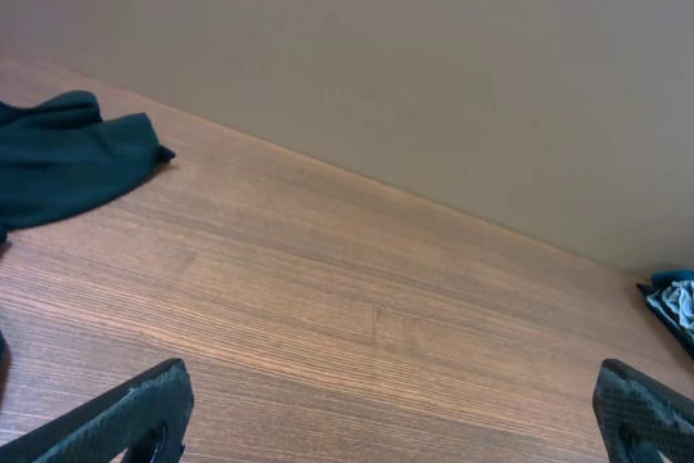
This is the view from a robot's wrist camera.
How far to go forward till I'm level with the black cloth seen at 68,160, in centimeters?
Roughly 28.3 centimeters.

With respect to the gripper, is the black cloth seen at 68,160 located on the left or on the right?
It's left for the black cloth seen at 68,160.

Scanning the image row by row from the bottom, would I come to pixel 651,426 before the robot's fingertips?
Yes.

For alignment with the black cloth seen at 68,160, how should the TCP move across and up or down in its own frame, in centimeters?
Move the gripper 28.9 centimeters to the left and 3.0 centimeters down.

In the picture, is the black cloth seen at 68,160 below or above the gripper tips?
In the picture, the black cloth seen at 68,160 is above the gripper tips.

